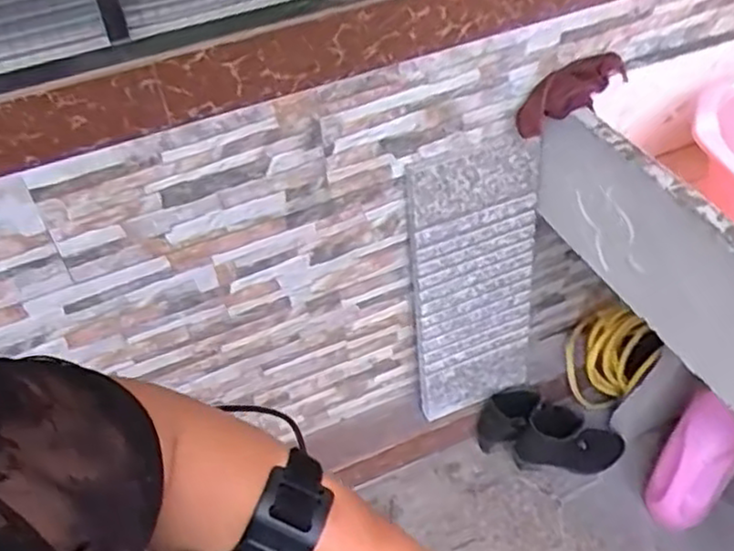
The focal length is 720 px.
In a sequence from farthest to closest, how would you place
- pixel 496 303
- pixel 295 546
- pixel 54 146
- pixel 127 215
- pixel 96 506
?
pixel 496 303 > pixel 127 215 > pixel 54 146 > pixel 295 546 > pixel 96 506

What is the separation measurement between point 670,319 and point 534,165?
34.4 cm

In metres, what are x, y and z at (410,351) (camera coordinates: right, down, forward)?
(0.090, 0.158, 1.492)

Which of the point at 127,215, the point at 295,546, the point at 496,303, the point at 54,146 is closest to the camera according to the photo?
the point at 295,546

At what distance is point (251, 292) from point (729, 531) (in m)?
1.061

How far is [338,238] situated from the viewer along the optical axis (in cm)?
118.5

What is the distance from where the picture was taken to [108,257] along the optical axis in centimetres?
100.6

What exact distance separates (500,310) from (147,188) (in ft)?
2.509

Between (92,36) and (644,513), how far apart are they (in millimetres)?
1331

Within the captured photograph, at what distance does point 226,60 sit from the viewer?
2.906 feet

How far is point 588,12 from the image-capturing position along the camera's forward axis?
1124 millimetres

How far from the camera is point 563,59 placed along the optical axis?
1.164m

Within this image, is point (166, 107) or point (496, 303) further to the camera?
point (496, 303)

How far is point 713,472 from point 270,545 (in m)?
1.229

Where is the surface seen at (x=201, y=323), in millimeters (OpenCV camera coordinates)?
(-271, 78, 1168)

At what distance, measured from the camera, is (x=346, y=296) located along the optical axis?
4.244 feet

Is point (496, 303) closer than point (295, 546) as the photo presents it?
No

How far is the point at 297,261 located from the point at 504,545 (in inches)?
29.88

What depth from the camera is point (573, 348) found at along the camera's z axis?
1.682 metres

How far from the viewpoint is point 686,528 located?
56.94 inches

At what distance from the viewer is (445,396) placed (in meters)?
1.501

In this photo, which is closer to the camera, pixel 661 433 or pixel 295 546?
pixel 295 546

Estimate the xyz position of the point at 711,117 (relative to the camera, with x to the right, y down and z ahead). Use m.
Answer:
(0.513, -0.236, 1.086)
